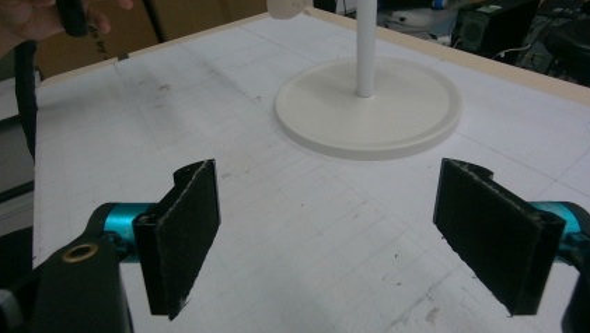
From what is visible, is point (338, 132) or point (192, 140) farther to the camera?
point (192, 140)

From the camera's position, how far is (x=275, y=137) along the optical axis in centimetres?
32.4

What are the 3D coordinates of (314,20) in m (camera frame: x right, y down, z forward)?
(0.040, -0.297, 0.614)

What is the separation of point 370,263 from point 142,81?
44.4 centimetres

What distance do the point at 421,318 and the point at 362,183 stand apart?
11.3cm

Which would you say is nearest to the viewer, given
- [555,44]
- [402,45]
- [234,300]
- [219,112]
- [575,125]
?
[234,300]

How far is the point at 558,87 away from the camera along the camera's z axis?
0.362m

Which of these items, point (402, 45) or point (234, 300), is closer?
point (234, 300)

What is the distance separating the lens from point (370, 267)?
203 millimetres

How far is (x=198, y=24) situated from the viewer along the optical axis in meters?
1.853

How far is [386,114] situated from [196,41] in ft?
1.451

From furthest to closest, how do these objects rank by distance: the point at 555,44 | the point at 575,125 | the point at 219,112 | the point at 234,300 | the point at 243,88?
1. the point at 555,44
2. the point at 243,88
3. the point at 219,112
4. the point at 575,125
5. the point at 234,300

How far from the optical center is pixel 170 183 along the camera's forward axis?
0.944 ft

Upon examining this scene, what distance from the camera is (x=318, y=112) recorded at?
33.2 centimetres

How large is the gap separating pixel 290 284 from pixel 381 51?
391 millimetres

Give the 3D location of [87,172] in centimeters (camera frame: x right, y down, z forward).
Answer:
(-21.5, 0.7, 31.4)

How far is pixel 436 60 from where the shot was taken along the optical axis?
0.421 meters

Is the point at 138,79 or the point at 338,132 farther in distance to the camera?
the point at 138,79

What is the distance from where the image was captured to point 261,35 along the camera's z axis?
576 mm

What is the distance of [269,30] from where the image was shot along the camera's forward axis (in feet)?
1.966

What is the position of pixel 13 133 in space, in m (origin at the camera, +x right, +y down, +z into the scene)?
(-1.689, -0.198, 1.818)

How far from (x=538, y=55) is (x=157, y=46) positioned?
164.2 centimetres

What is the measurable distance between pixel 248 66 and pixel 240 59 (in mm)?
38
